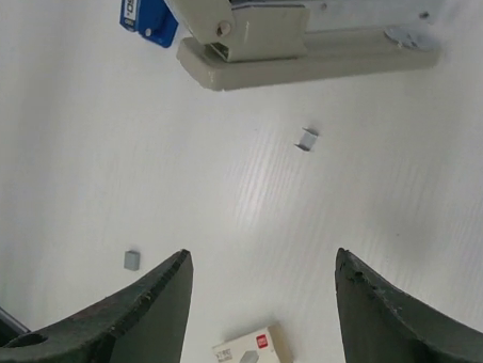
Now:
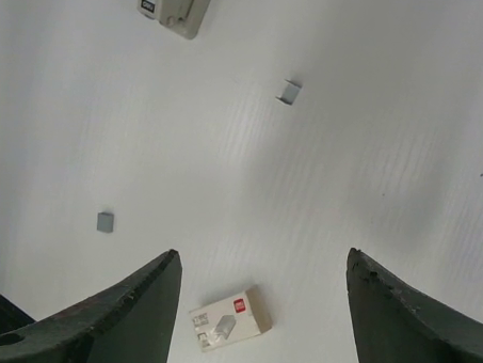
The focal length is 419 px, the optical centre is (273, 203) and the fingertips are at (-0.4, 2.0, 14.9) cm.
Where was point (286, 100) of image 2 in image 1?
[303, 146]
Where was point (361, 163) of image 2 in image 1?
[376, 204]
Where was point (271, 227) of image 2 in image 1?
[291, 265]
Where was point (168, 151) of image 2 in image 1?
[192, 193]
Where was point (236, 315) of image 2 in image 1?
[258, 351]
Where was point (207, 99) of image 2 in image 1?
[230, 146]
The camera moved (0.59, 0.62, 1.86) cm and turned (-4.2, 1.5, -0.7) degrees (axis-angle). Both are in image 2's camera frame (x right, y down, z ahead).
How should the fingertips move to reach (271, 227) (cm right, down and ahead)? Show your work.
In image 1: (291, 265)
Lens distortion: small
Corrected for the turn = (291, 265) rotated by (4.2, -1.5, 0.7) degrees = (279, 234)
Shift in x = 279 − 271 = 8 px, too small to triangulate
Depth ≈ 27.9 cm
Right of the camera = (x − centre x) × depth ÷ focal length = (271 − 273) × 27.9 ÷ 419 = -0.1 cm
Down from the camera = (y − centre y) × depth ÷ focal length = (227 − 203) × 27.9 ÷ 419 = 1.6 cm
From the fingertips = (right, down, depth) − fingertips = (-0.1, 1.6, 27.9) − (-0.4, 2.0, 14.9) = (0.3, -0.4, 13.0) cm
Would closing now pinch that exact spot? no
